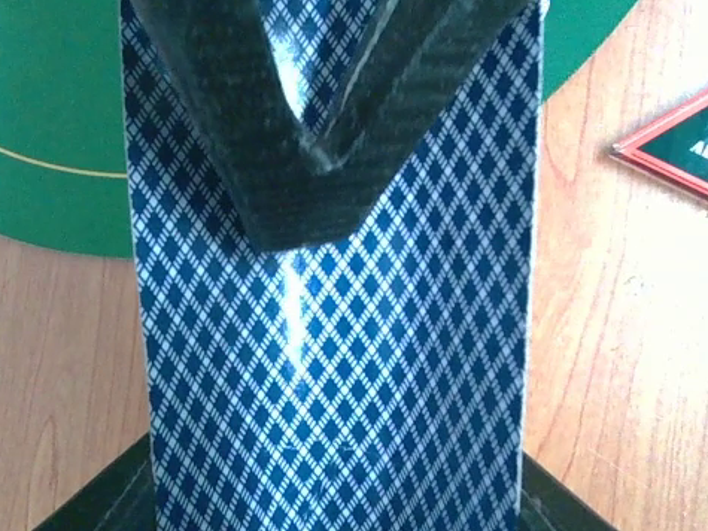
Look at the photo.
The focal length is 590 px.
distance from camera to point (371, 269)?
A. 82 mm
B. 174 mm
A

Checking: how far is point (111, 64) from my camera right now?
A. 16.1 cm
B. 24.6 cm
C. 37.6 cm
B

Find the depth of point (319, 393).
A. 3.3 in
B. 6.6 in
A

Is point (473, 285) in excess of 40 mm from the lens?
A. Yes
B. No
A

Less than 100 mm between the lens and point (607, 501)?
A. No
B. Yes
A

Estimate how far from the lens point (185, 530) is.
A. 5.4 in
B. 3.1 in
B

